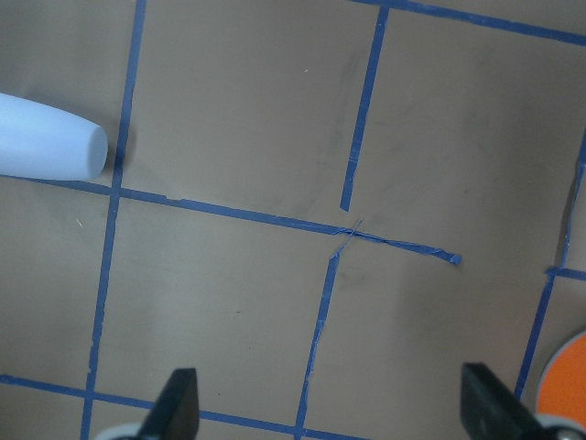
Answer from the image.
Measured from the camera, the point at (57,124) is 15.3 in away.
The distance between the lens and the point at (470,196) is 17.9 in.
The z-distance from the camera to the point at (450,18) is 16.9 in.
